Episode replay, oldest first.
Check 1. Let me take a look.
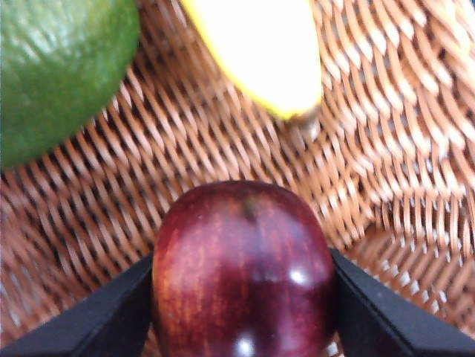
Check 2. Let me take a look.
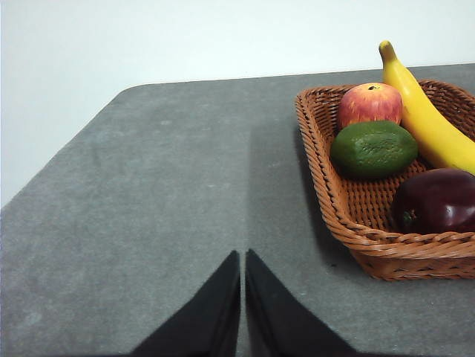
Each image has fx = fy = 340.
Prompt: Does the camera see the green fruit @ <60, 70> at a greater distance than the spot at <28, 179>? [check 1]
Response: no

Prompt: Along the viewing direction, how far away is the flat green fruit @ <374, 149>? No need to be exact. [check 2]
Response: about 315 mm

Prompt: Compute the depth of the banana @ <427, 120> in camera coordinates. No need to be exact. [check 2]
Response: about 357 mm

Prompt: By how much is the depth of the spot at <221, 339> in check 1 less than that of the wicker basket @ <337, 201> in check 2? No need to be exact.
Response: 154 mm

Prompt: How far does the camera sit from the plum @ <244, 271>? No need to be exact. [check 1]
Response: about 81 mm

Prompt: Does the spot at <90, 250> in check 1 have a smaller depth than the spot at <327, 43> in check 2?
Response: yes

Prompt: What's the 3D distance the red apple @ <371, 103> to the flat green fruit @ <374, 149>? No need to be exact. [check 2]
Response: about 70 mm

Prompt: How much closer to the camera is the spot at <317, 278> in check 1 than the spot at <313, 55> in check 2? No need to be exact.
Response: 600 mm

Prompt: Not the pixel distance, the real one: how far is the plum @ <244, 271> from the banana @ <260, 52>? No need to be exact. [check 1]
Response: about 66 mm

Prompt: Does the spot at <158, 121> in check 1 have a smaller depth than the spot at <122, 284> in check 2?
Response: yes

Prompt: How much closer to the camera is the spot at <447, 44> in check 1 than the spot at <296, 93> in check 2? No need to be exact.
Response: 513 mm

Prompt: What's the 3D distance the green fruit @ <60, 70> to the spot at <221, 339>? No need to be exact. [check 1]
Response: about 84 mm

